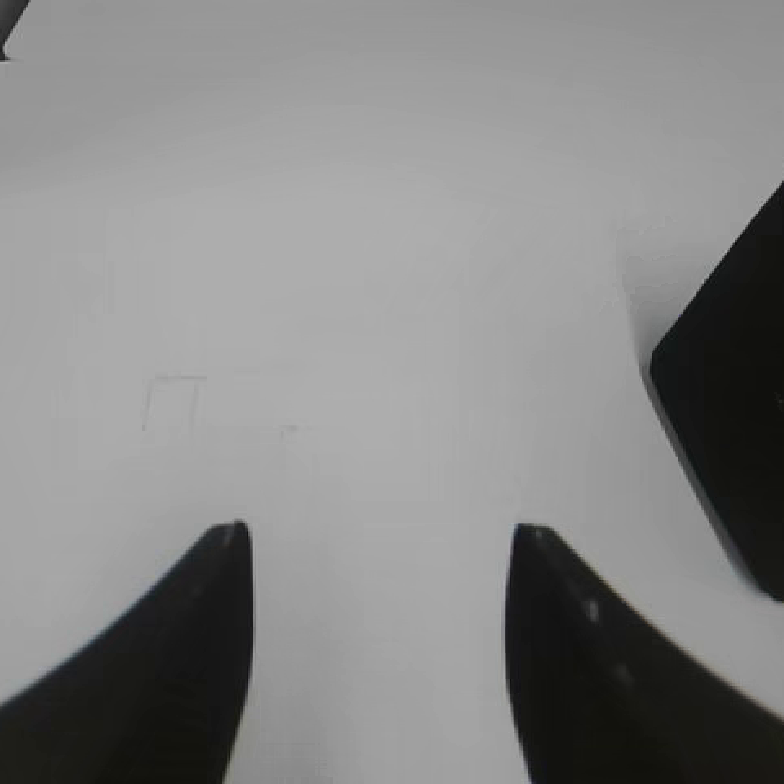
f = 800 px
(1) Quick check: fingertips to the bag seen at (783, 409), along the approach axis, how far, in metres? Return JSON.
Solution: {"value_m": 0.19}
(2) Relative to my fingertips, how far to the side is the bag seen at (783, 409), in metres? Return JSON. Positive means right.
Solution: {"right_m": 0.16}
